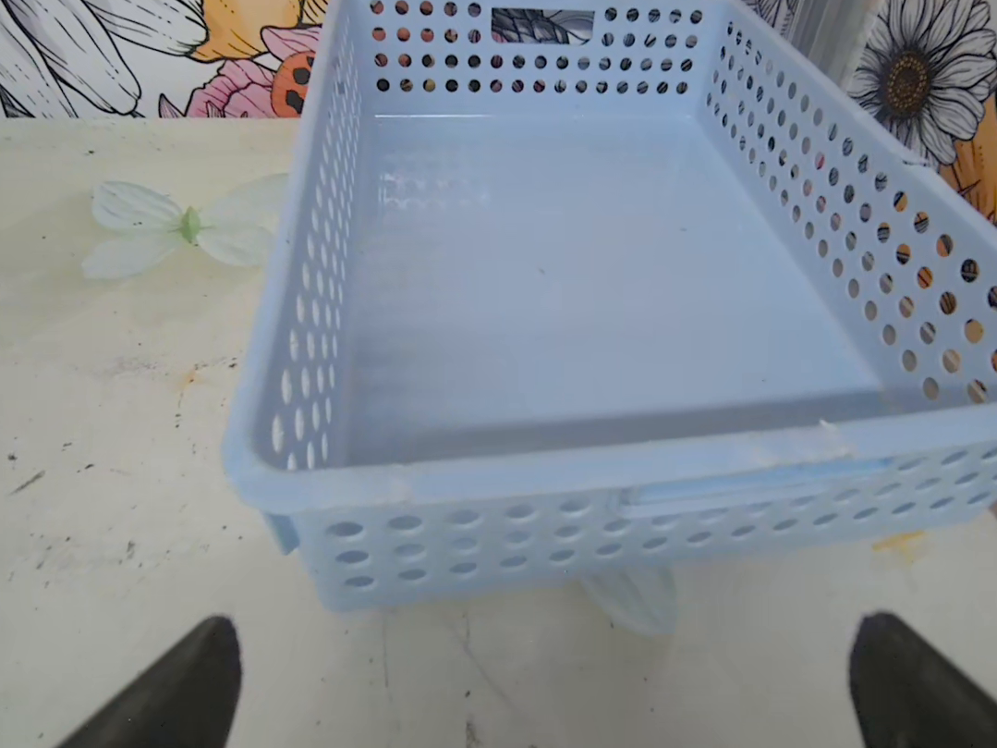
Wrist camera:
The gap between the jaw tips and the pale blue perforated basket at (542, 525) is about 7.7 cm.
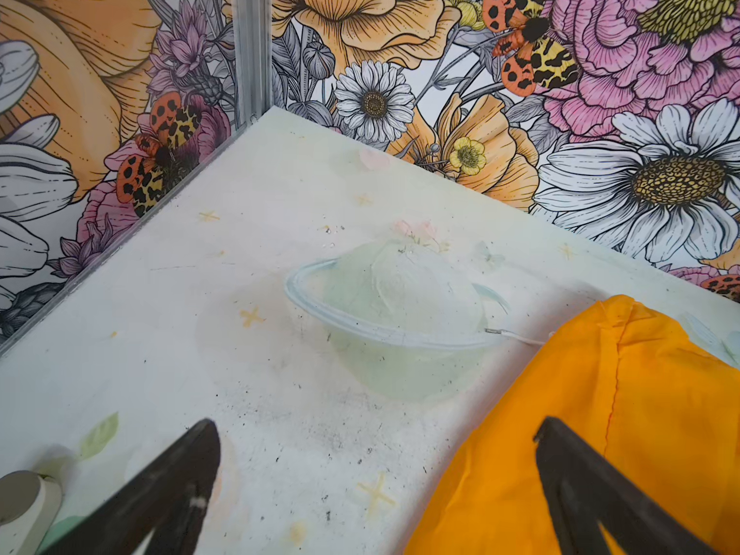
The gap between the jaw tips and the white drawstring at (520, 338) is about 34.6 cm.
